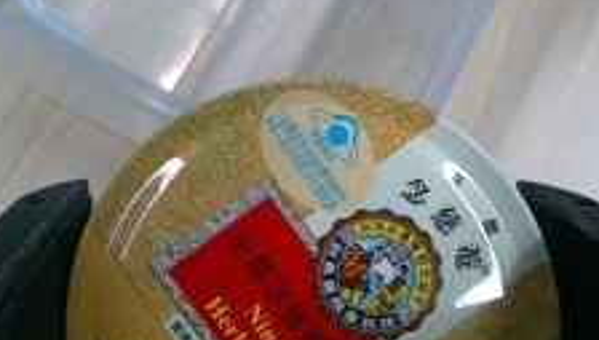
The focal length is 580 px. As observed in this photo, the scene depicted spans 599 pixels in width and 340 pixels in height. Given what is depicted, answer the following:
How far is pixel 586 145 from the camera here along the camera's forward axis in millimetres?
249

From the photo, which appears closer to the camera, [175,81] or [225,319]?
[225,319]

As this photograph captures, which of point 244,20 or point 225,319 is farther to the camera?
point 244,20

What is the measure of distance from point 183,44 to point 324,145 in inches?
7.33

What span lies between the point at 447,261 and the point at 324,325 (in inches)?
0.72

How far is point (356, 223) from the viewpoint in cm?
7.7

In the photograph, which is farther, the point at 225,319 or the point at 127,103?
the point at 127,103

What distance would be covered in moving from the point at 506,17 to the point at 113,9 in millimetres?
172

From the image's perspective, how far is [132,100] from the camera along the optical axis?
24.1 cm

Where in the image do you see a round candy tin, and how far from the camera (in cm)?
[311,301], 7.5 cm

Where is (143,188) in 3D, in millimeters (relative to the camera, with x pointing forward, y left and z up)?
(76, 21, -2)

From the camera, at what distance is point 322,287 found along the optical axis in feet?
0.248

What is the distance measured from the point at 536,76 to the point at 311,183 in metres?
0.209

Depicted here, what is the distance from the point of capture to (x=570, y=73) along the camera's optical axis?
0.258 m

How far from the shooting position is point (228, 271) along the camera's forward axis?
7.5cm

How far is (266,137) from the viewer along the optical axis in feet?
0.253

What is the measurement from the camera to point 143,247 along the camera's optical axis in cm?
7.4

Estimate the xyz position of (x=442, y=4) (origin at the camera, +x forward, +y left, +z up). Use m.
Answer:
(0.262, -0.062, 0.073)
